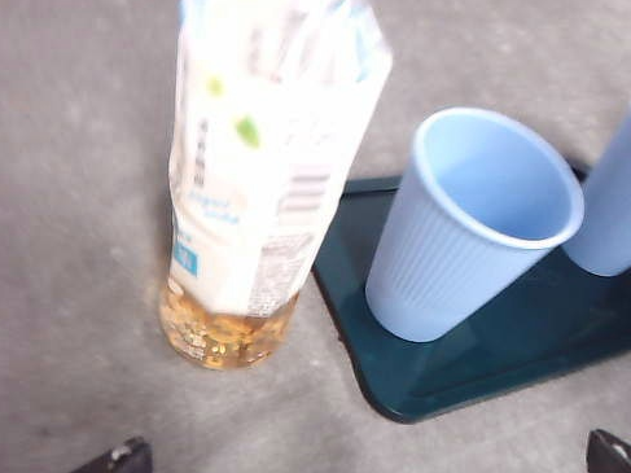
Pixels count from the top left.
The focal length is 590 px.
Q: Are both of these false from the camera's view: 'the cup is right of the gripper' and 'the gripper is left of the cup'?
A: no
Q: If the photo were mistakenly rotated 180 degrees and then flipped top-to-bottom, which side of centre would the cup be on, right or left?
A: left
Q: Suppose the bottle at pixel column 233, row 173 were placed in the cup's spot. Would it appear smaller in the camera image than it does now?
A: yes
